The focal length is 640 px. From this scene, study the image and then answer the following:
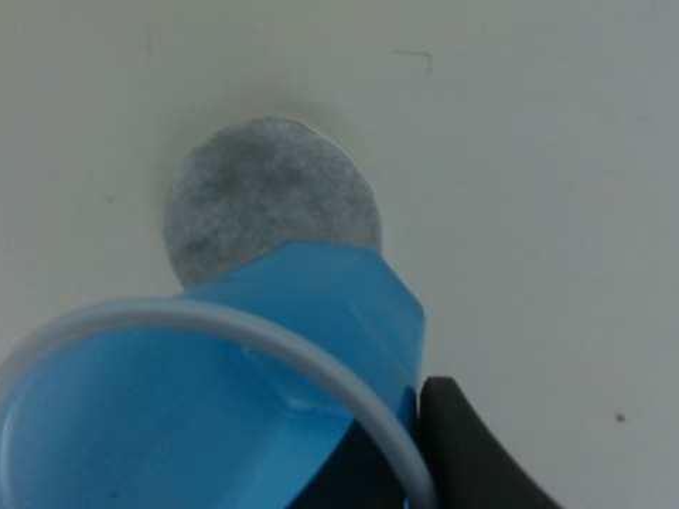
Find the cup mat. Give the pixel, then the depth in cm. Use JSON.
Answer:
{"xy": [270, 198], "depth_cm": 24.7}

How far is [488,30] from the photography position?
23.2cm

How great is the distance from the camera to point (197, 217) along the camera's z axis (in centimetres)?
25.0

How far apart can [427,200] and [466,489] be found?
17.0cm

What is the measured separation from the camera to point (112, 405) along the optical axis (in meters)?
0.160

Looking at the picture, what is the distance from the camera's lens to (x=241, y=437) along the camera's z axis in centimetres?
16.8

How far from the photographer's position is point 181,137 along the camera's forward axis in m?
0.250

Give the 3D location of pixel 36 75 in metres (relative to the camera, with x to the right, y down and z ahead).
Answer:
(-0.119, -0.070, 0.259)

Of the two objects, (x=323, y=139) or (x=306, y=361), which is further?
(x=323, y=139)

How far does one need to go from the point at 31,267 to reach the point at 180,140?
0.085 metres

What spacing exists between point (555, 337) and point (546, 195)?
5.5 centimetres

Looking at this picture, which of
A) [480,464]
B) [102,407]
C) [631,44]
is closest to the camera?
[480,464]

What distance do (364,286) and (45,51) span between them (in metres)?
0.154

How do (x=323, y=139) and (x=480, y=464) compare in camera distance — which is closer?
(x=480, y=464)

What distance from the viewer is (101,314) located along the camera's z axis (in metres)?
0.265

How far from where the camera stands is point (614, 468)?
24.5cm

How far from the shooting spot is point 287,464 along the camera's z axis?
6.75 inches

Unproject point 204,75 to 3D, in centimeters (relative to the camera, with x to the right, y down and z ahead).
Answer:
(-5.1, -6.7, 24.5)
